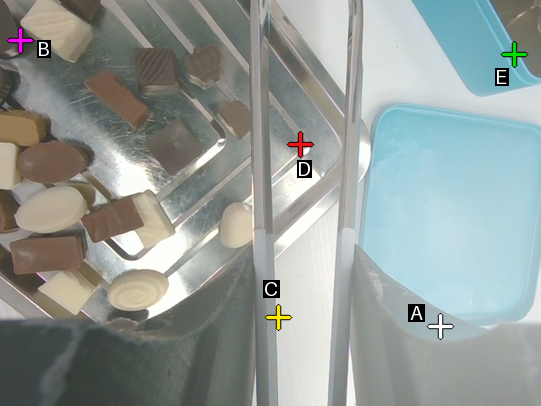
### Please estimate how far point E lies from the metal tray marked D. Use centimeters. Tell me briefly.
~16 cm

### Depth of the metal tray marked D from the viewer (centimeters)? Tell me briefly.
That's 28 cm.

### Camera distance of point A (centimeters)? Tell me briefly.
The camera is 6 cm from point A.

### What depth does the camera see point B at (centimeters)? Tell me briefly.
23 cm.

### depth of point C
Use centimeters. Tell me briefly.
About 29 cm from the camera.

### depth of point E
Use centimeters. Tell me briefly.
It's roughly 23 cm from the lens.

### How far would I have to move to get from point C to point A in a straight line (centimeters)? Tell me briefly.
Just about 24 cm.

